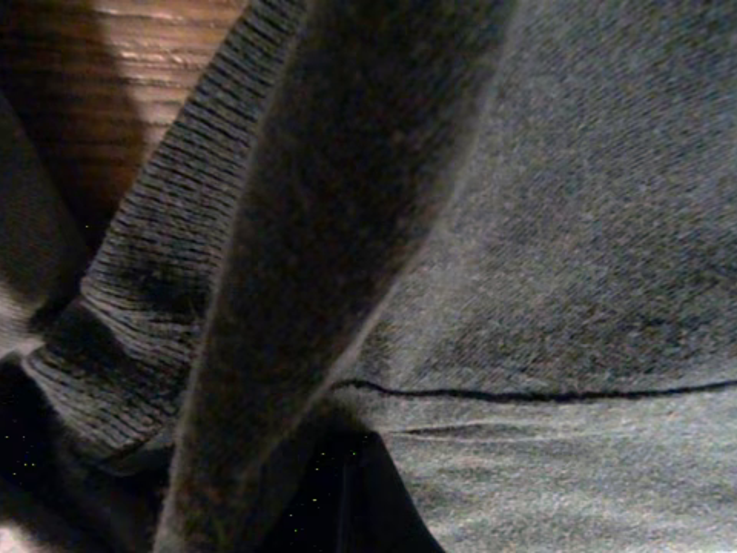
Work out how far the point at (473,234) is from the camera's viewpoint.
7.9 cm.

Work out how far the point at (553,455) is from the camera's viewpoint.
10.0 cm.

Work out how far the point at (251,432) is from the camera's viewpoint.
8.0 cm.

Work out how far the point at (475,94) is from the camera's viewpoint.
6.8 cm.

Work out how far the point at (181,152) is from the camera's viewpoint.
6.7 cm.

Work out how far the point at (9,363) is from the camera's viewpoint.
7.4 cm.

